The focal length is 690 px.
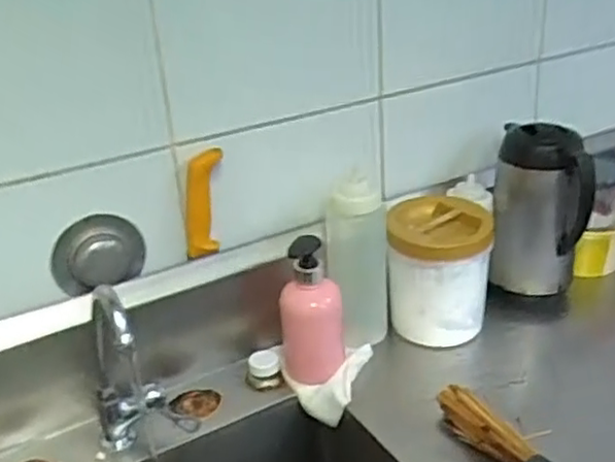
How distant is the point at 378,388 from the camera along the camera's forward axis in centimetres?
88.6

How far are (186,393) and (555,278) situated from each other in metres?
0.55

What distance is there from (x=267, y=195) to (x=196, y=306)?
18.2 cm

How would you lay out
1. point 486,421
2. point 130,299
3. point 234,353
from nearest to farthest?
1. point 486,421
2. point 130,299
3. point 234,353

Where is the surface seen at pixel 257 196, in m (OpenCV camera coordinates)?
(-0.068, -0.047, 0.940)

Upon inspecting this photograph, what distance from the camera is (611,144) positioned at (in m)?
1.24

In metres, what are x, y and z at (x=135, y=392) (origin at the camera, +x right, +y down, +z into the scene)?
(-0.199, 0.186, 0.802)

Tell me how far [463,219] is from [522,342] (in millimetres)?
218

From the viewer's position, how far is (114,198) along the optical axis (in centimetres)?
83.9

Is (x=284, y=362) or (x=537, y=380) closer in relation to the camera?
(x=284, y=362)

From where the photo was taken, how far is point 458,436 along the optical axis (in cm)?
78.2

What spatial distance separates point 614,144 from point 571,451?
0.58 meters

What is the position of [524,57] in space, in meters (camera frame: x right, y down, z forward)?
(0.340, -0.272, 1.089)

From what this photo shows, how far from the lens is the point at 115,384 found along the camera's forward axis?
0.79 m

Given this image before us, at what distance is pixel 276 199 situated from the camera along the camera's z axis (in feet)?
3.19

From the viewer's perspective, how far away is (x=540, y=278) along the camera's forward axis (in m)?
1.01

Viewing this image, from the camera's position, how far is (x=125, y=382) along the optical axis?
790 mm

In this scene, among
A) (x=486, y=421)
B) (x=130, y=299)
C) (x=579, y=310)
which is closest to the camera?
(x=486, y=421)

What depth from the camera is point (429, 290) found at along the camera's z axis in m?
0.89

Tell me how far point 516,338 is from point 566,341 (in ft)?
0.26

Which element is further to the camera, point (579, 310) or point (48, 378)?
point (579, 310)

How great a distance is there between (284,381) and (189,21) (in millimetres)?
461
